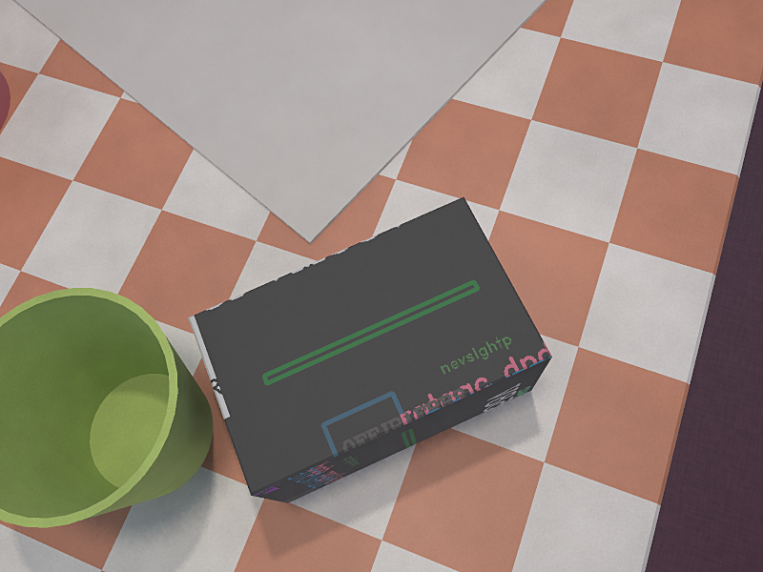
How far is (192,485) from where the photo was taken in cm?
30.6

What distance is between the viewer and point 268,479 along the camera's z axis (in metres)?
0.242

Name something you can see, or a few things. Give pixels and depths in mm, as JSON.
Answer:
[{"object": "box", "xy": [367, 353], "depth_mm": 255}]

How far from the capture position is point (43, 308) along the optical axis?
25.9 centimetres

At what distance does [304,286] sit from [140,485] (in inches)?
3.62

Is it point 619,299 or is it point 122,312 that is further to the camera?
point 619,299

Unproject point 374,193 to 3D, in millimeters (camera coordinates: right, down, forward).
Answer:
(-4, -47, 349)

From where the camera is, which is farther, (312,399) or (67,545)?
(67,545)

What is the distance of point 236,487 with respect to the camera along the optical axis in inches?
11.99

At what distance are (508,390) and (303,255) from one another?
0.406 feet

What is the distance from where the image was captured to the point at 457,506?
294mm

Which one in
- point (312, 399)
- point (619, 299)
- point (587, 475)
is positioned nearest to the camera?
point (312, 399)

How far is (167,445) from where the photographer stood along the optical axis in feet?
0.783

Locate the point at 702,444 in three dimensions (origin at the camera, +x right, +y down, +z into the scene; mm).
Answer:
(410, 203, 875)

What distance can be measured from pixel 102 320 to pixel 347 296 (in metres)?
0.099

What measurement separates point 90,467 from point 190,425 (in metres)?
0.074

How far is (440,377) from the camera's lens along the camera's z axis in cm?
25.0

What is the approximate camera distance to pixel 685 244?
326 millimetres
